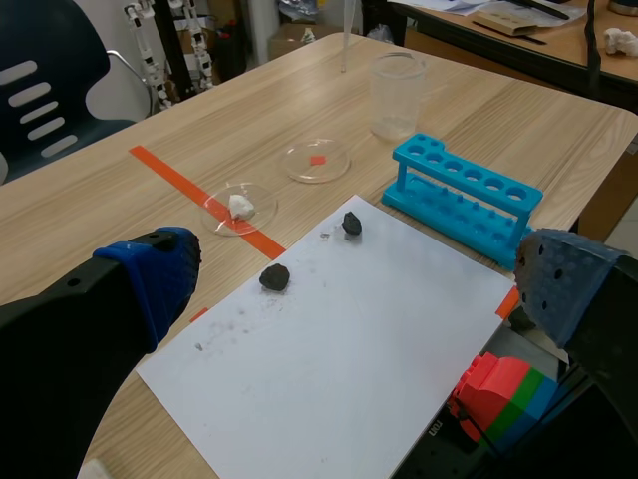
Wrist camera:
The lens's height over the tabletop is 0.311 meters.
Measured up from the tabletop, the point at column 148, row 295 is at 0.237 meters.
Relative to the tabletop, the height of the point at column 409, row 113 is 0.038 meters.
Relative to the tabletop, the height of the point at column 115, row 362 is 0.235 meters.
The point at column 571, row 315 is 0.232 meters above the tabletop.
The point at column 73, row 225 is 0.000 meters above the tabletop.
